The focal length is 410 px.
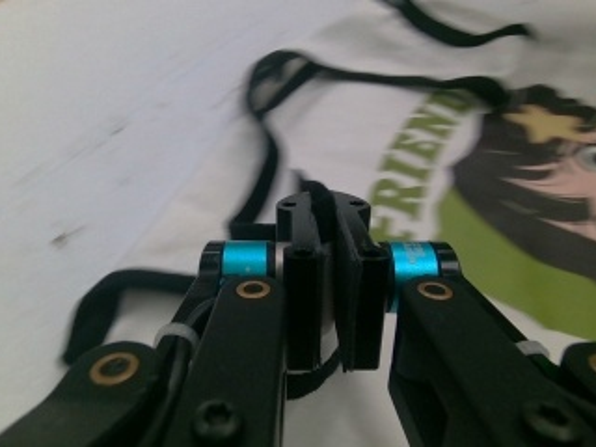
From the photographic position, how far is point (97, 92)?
0.25 metres

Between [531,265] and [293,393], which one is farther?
[531,265]

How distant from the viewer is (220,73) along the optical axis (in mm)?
262

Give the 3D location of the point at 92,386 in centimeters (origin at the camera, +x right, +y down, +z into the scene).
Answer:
(-2.8, 2.2, 5.3)

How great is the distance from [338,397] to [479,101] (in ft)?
0.63

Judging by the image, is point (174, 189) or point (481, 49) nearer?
point (174, 189)

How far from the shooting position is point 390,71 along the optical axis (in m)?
0.26

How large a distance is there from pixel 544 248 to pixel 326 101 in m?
0.14

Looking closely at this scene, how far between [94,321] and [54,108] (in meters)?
0.15

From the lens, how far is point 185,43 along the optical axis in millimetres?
285

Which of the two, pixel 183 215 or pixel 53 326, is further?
pixel 183 215

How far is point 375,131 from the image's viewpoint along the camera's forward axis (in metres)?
0.22

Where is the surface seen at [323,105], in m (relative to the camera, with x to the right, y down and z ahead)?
(0.015, -0.070, 0.240)

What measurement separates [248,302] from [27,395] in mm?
115

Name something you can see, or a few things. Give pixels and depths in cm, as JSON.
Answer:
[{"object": "black strap", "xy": [261, 177], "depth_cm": 20.1}]

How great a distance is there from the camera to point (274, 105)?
238 millimetres

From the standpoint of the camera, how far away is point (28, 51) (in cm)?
27.6

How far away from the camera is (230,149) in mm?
215
